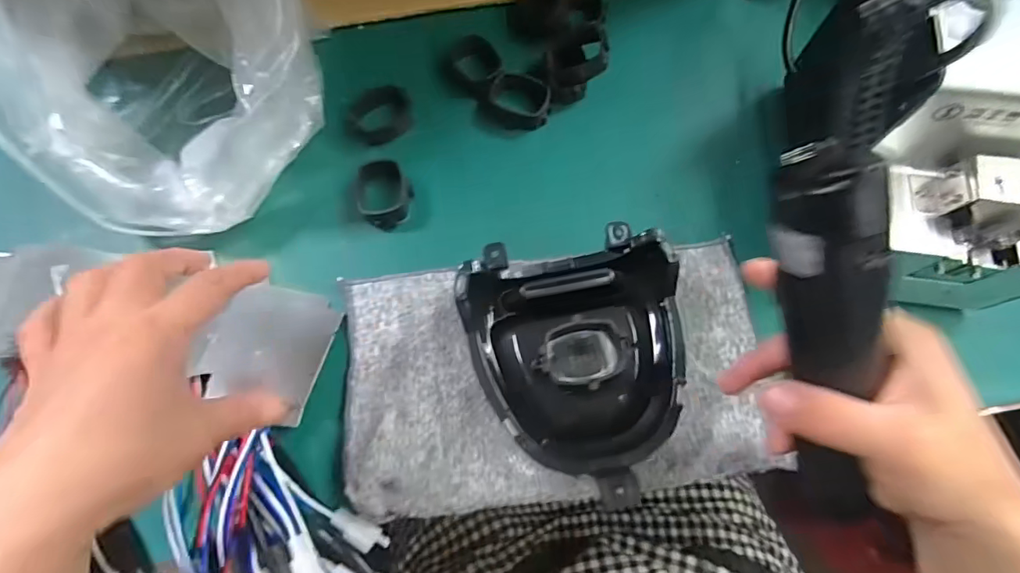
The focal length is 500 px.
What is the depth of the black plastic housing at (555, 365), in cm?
30.1
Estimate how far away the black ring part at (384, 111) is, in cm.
39.4
